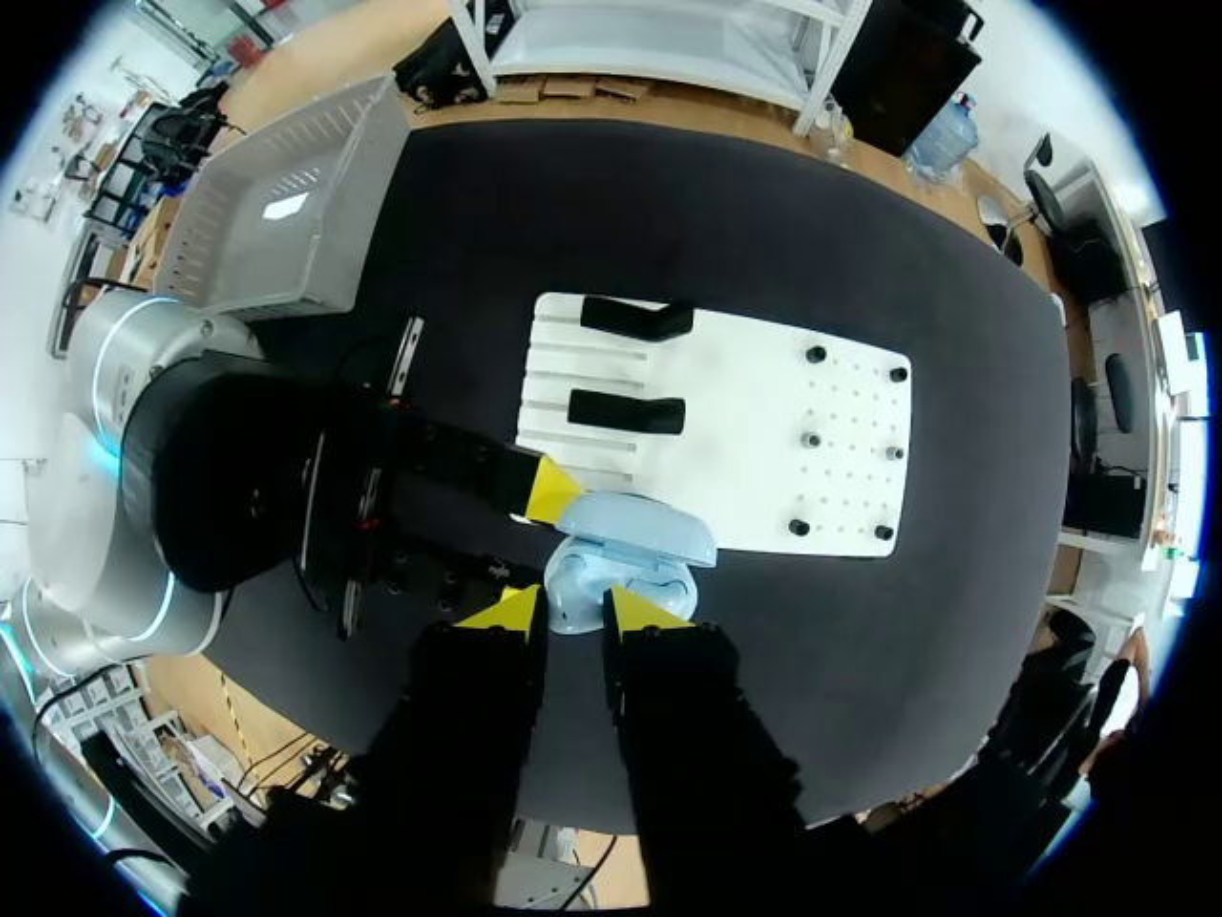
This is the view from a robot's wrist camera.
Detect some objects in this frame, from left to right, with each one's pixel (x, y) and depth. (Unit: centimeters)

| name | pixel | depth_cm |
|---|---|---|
| black plastic part | [661, 415] | 23.0 |
| black plastic part | [674, 319] | 22.9 |
| white pegboard tray | [793, 440] | 25.2 |

